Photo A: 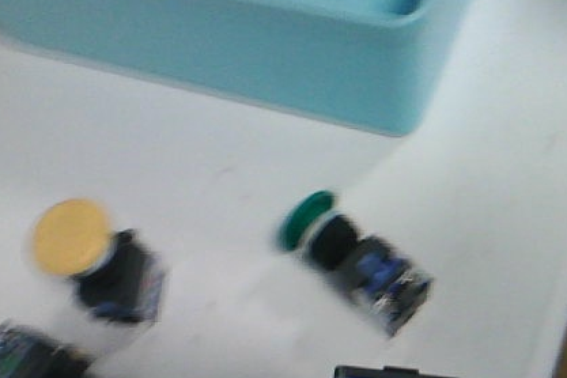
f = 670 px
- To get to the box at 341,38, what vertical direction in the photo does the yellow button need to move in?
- Up.
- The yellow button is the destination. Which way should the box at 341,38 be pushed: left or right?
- Left.
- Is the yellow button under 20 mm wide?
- No.
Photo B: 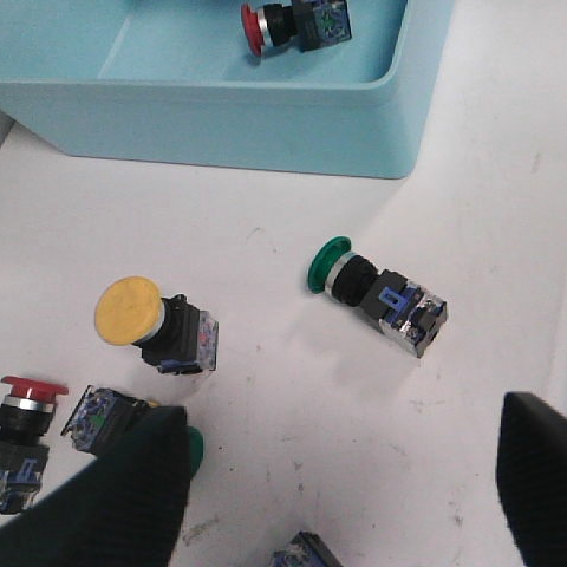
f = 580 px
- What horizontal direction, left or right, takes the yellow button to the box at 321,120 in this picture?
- Right.
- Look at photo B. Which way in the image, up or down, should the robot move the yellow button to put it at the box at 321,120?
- Up.
